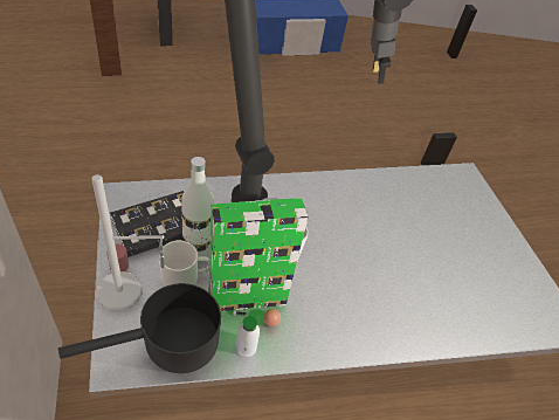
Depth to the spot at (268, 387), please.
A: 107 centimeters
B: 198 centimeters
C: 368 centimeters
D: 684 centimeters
B
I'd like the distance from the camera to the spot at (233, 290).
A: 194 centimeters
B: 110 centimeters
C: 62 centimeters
B
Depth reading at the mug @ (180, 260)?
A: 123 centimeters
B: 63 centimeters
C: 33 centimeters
A
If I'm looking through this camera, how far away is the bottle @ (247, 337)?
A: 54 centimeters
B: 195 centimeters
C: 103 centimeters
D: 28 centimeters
C
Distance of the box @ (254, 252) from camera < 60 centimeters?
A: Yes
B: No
B
